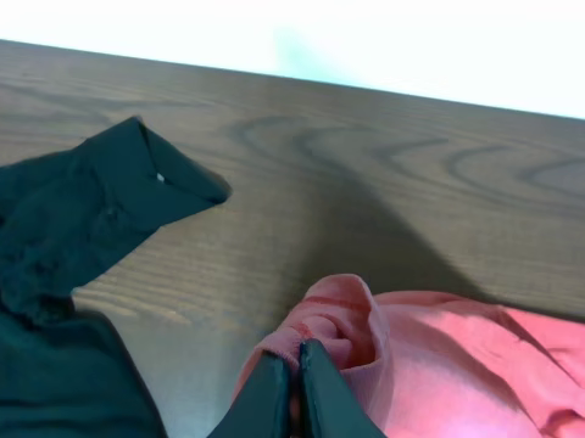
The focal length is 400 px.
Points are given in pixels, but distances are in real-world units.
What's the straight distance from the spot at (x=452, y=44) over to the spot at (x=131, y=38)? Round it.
0.41 m.

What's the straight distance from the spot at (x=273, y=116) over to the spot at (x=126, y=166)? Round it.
0.20 m.

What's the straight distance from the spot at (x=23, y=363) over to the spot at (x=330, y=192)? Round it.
0.39 m.

